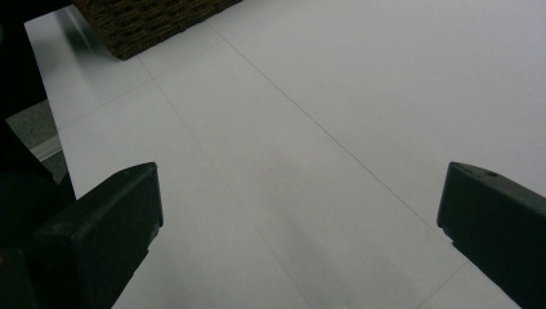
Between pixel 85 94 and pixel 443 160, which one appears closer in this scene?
pixel 443 160

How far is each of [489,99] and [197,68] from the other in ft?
0.90

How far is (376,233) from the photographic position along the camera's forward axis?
0.607 ft

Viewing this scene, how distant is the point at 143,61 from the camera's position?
1.055ft

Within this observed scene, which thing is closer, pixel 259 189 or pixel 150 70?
pixel 259 189

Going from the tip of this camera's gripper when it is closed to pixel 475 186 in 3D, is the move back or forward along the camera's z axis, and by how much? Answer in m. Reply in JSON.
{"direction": "back", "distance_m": 0.035}

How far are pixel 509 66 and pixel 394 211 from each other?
182 millimetres

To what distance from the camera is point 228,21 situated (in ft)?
1.12

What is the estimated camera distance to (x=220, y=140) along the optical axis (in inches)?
9.63

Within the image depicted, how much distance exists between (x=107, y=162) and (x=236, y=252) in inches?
5.82

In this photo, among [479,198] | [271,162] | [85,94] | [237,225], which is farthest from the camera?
[85,94]

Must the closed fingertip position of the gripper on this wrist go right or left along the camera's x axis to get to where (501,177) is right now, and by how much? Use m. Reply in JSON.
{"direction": "right", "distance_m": 0.055}

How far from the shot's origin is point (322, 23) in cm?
31.6

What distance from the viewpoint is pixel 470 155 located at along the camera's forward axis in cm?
20.6

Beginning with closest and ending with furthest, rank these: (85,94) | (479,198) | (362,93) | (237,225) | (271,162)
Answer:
1. (479,198)
2. (237,225)
3. (271,162)
4. (362,93)
5. (85,94)

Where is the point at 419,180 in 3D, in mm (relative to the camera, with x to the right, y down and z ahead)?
(106, 19, 201)

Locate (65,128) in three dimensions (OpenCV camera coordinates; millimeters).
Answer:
(-209, -26, 280)

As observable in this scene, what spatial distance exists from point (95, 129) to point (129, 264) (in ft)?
0.82

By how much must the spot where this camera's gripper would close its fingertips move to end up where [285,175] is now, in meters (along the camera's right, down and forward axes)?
(0.001, 0.010, 0.105)

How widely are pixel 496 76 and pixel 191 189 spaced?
27.8cm

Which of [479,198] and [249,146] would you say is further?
[249,146]

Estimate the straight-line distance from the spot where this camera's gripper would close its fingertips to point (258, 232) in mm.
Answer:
99

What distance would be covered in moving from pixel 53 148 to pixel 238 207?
1.32 metres

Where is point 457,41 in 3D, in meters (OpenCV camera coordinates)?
(0.181, -0.110, 0.272)

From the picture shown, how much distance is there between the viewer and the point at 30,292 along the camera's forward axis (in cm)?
4.8

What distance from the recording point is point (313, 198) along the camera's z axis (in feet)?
0.67

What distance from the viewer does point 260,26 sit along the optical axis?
32.8 cm
